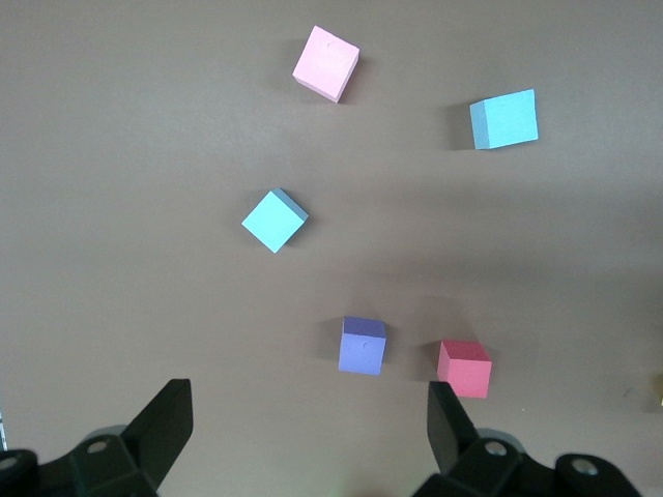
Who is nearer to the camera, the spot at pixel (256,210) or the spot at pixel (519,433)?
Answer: the spot at pixel (256,210)
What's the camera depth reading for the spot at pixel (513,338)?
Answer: approx. 62.0 cm
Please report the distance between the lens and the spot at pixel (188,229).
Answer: approx. 60.0 cm
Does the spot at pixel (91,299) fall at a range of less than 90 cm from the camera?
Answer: yes
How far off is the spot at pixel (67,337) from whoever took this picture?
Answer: approx. 65.2 cm
